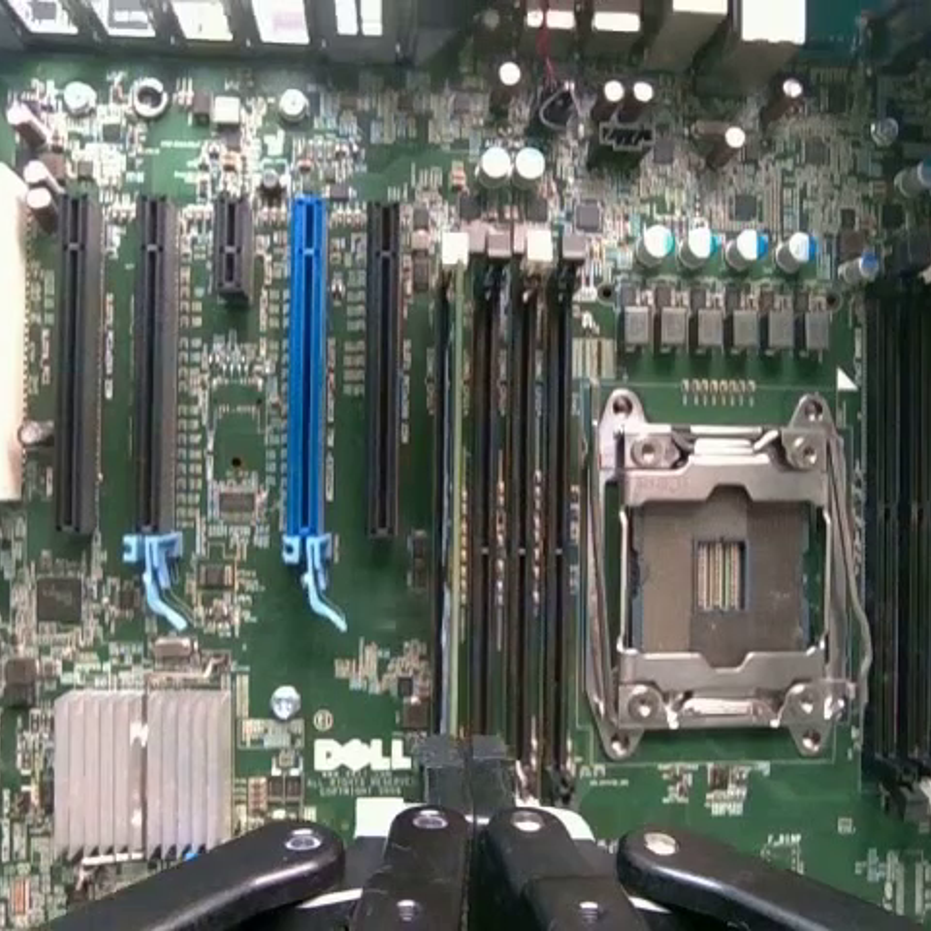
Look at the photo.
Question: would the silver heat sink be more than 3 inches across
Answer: no

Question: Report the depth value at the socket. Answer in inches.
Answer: Its depth is about 8.6 inches.

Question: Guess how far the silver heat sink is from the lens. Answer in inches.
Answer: Maybe 8.0 inches.

